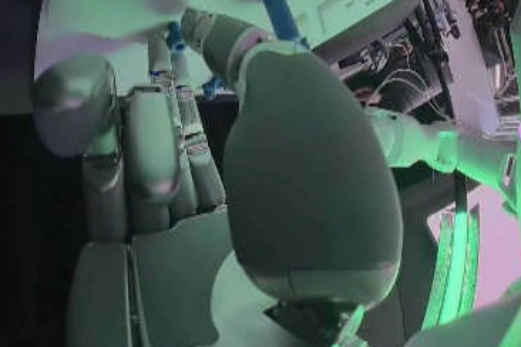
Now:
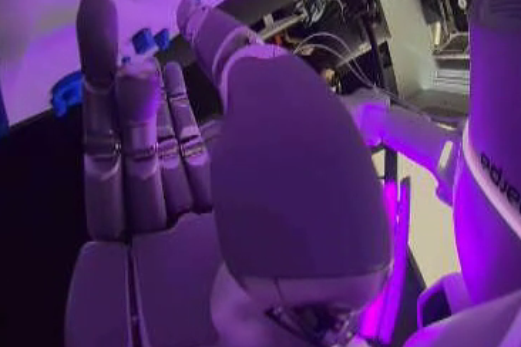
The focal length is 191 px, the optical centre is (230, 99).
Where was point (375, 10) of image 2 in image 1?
[442, 50]
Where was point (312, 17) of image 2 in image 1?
[378, 65]
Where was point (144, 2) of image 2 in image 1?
[320, 15]
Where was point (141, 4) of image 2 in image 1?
[318, 17]
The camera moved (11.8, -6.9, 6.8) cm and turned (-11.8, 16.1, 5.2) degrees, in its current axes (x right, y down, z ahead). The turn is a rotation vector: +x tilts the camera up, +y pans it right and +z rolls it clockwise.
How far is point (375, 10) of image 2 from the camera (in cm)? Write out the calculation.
Same point in image 1: (442, 50)
Lens distortion: too large to triangulate
Depth: about 50.0 cm
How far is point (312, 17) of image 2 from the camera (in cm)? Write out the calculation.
Same point in image 1: (378, 65)
Lens distortion: too large to triangulate
Depth: about 133.9 cm
